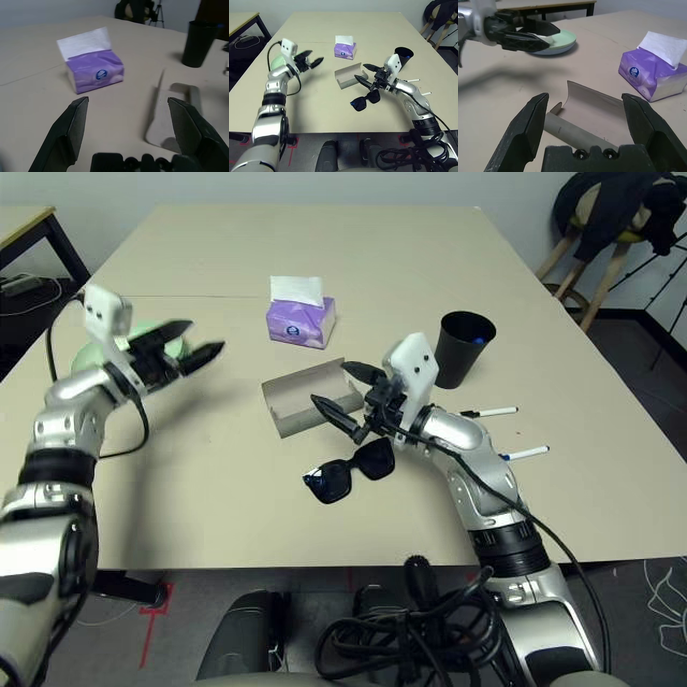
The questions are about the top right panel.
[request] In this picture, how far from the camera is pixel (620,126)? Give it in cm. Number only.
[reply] 24.4
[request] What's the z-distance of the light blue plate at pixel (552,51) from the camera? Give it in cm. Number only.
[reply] 40.8
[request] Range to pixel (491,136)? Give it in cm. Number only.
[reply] 21.6
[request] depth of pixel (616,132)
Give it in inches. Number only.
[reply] 9.2
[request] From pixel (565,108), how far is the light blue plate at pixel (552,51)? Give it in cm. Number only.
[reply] 20.6
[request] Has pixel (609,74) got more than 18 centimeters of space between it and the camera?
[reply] yes
